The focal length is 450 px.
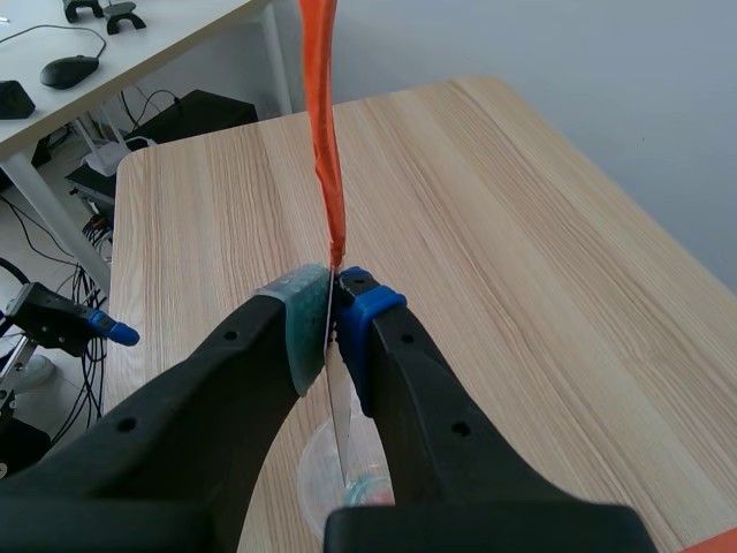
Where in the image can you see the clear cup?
[350,487]

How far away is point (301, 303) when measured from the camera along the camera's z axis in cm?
10.8

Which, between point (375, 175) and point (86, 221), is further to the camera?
point (86, 221)

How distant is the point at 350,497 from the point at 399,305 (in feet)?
0.919

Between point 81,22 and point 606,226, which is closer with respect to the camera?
point 606,226

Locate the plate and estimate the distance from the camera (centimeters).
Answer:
(314,474), 28.0 centimeters

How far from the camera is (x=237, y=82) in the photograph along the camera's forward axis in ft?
4.493

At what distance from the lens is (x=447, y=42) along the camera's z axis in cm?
97.6

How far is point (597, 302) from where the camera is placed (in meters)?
0.444

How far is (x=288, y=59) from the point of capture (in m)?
1.223

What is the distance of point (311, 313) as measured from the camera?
113 mm

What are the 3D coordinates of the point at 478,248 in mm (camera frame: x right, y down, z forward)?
(113, -28, 497)

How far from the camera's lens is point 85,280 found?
3.706ft

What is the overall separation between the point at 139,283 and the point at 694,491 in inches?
21.33

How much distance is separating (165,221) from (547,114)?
75.9 centimetres

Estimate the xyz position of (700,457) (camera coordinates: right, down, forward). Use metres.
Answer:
(0.253, 0.143, 0.346)

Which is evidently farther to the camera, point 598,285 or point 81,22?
point 81,22

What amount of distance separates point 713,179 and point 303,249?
0.747 meters

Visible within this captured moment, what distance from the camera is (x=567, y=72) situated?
837mm
